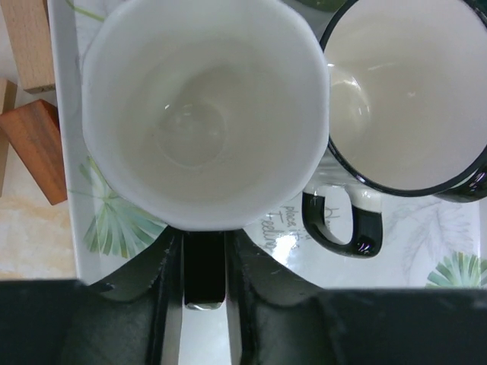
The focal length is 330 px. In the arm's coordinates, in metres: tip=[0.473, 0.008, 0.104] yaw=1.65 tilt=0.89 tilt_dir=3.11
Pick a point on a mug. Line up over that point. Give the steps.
Mug: pixel (425, 125)
Going straight down, the gripper lands at: (204, 225)
Offset right in the picture ≈ 0.109 m
Offset up in the picture ≈ 0.048 m
Picture right, in the arm's axes = (cos(yaw), sin(yaw)) = (cos(1.65), sin(1.65)) = (-0.079, 0.997)
Picture up, in the arm's axes = (-sin(yaw), cos(yaw)) = (-0.997, -0.079)
Move = offset right × picture right + offset up × picture up = 0.109 × (-0.079, 0.997) + 0.048 × (-0.997, -0.079) = (-0.056, 0.105) m
Target = tip + move = (0.473, 0.008) + (-0.056, 0.105) = (0.417, 0.113) m
Length of the move = √((-0.056)² + 0.105²) = 0.119 m
Lined up already (within 0.02 m)? 0.119 ≥ 0.02, so no
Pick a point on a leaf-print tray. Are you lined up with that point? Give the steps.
Leaf-print tray: pixel (448, 239)
Going straight down, the gripper lands at: (204, 225)
Offset right in the picture ≈ 0.198 m
Offset up in the picture ≈ -0.024 m
Picture right, in the arm's axes = (cos(yaw), sin(yaw)) = (cos(1.65), sin(1.65)) = (-0.079, 0.997)
Picture up, in the arm's axes = (-sin(yaw), cos(yaw)) = (-0.997, -0.079)
Move = offset right × picture right + offset up × picture up = 0.198 × (-0.079, 0.997) + (-0.024) × (-0.997, -0.079) = (0.008, 0.199) m
Target = tip + move = (0.473, 0.008) + (0.008, 0.199) = (0.481, 0.207) m
Length of the move = √(0.008² + 0.199²) = 0.199 m
Lined up (within 0.02 m)? 0.199 ≥ 0.02, so no
